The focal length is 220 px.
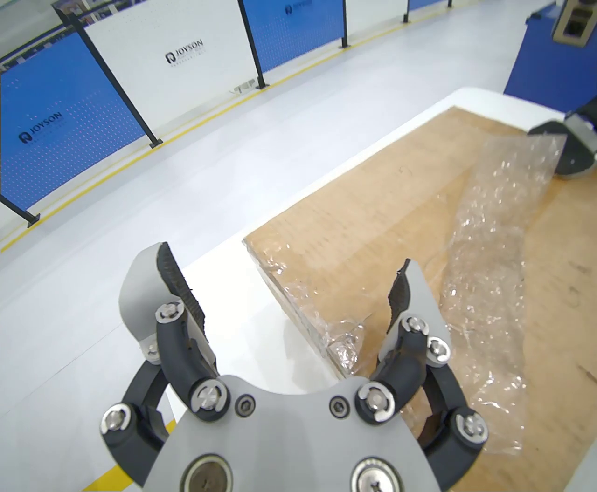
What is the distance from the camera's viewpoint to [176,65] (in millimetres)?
2077

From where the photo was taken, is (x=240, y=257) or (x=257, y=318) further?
(x=240, y=257)

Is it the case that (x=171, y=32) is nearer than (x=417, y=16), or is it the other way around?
(x=171, y=32)

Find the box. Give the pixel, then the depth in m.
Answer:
(373, 233), 0.175 m

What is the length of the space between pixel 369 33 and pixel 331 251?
4444 millimetres

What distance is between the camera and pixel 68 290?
135.1 cm

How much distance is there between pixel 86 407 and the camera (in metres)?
0.92

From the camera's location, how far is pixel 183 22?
1906 mm

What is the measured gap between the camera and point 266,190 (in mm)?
1546

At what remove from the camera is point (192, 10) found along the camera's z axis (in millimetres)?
1890

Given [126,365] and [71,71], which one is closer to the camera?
[126,365]

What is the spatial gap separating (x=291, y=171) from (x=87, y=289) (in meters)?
1.54

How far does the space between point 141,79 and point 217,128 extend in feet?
2.60

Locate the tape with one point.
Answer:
(494,242)

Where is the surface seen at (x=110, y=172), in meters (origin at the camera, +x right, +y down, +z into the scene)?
(-1.850, -0.823, 2.217)

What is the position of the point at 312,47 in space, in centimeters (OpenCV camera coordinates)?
(29.3, -266.1, 277.3)

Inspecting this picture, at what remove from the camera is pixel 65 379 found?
1.01m

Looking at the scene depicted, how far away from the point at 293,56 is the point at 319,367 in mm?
3587

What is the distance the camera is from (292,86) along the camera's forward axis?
100.57 inches
